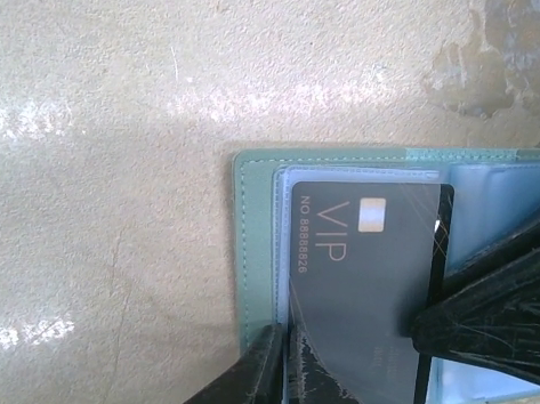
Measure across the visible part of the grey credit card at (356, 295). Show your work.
Real size ≈ 5.2 cm
Edges: (290, 294), (435, 298)
Size in pixels = √((435 - 290)² + (298 - 294)²) = 145 px
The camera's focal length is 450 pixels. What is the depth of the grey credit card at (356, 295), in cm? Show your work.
Distance from the camera = focal length × real size / size in pixels = 450 × 5.2 / 145 = 16.1 cm
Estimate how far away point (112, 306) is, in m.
0.14
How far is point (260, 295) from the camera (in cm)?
14.7
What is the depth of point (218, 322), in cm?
14.9
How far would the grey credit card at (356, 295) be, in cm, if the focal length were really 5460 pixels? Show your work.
Distance from the camera = focal length × real size / size in pixels = 5460 × 5.2 / 145 = 195.8 cm
